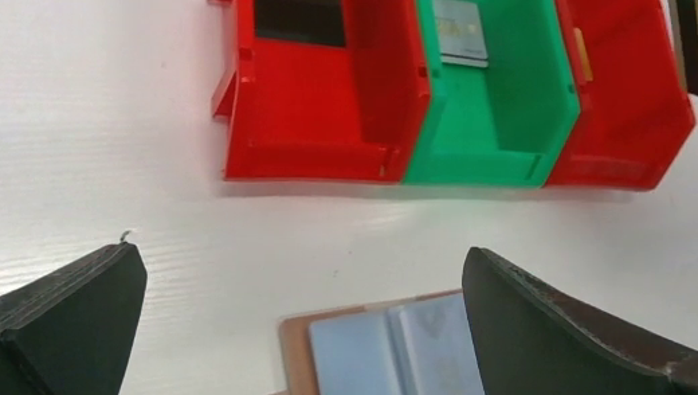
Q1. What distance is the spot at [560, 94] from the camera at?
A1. 41.2 centimetres.

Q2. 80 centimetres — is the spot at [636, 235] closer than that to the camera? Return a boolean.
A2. True

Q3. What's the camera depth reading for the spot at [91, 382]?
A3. 11.5 centimetres.

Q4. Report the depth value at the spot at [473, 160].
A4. 40.1 centimetres.

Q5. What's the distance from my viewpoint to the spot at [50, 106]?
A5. 33.7 centimetres.

